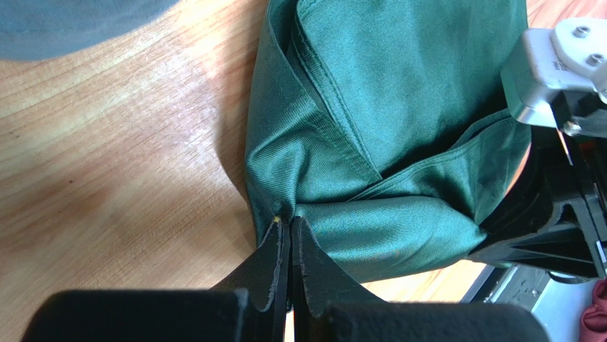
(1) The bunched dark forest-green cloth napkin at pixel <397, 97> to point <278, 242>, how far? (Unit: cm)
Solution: About 11.9 centimeters
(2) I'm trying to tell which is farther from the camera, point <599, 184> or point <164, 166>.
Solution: Point <599, 184>
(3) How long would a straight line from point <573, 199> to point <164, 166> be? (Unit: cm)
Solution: About 18.8 centimeters
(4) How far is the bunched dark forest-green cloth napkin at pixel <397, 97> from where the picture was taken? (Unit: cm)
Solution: About 19.3 centimeters
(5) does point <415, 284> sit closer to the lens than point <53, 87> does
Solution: No
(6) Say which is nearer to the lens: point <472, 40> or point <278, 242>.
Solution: Point <278, 242>
